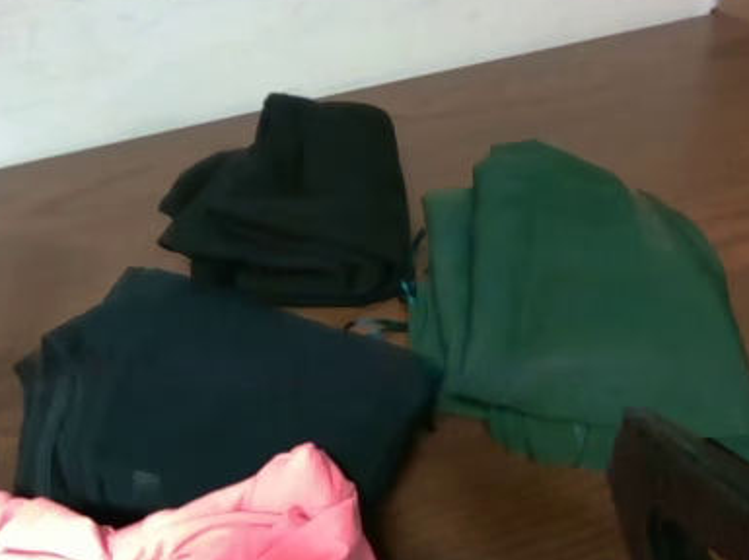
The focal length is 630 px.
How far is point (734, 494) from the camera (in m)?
0.07
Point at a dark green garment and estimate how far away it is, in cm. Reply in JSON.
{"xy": [572, 323], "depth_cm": 26.2}
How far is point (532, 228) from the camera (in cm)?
28.4
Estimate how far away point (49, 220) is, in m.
0.51
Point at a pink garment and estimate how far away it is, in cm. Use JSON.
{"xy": [275, 525], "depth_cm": 20.7}
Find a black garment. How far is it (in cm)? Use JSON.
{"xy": [288, 207], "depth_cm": 35.6}
